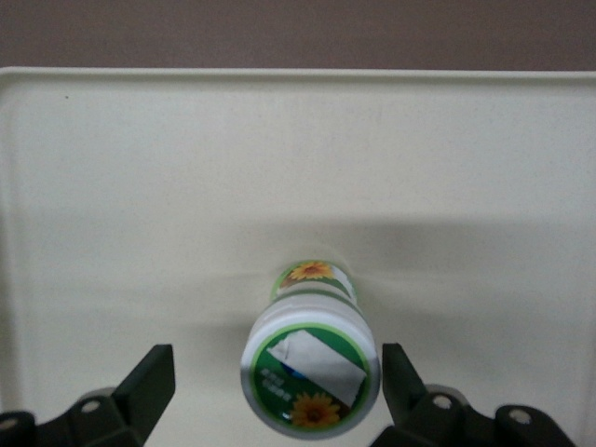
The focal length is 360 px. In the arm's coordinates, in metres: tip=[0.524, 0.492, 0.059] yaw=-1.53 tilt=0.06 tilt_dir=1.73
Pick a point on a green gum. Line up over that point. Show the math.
Green gum: pixel (312, 373)
Where the gripper would land: (279, 347)
Offset right in the picture ≈ 0.015 m
Offset up in the picture ≈ -0.003 m
Picture right, in the arm's axes = (cos(yaw), sin(yaw)) = (cos(-1.53), sin(-1.53)) = (0.041, -0.999)
Picture up, in the arm's axes = (-sin(yaw), cos(yaw)) = (0.999, 0.041)
Move = offset right × picture right + offset up × picture up = 0.015 × (0.041, -0.999) + (-0.003) × (0.999, 0.041) = (-0.002, -0.015) m
Target = tip + move = (0.524, 0.492) + (-0.002, -0.015) = (0.522, 0.477) m
Distance to move = √((-0.002)² + (-0.015)²) = 0.015 m
Lined up before moving (within 0.02 m)? 0.015 < 0.02, so yes
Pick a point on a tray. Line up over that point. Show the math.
Tray: pixel (112, 185)
Where the gripper would land: (279, 347)
Offset right in the picture ≈ -0.107 m
Offset up in the picture ≈ 0.069 m
Picture right, in the arm's axes = (cos(yaw), sin(yaw)) = (cos(-1.53), sin(-1.53)) = (0.041, -0.999)
Picture up, in the arm's axes = (-sin(yaw), cos(yaw)) = (0.999, 0.041)
Move = offset right × picture right + offset up × picture up = -0.107 × (0.041, -0.999) + 0.069 × (0.999, 0.041) = (0.065, 0.110) m
Target = tip + move = (0.524, 0.492) + (0.065, 0.110) = (0.589, 0.602) m
Distance to move = √(0.065² + 0.110²) = 0.128 m
Lined up before moving (within 0.02 m)? 0.128 ≥ 0.02, so no
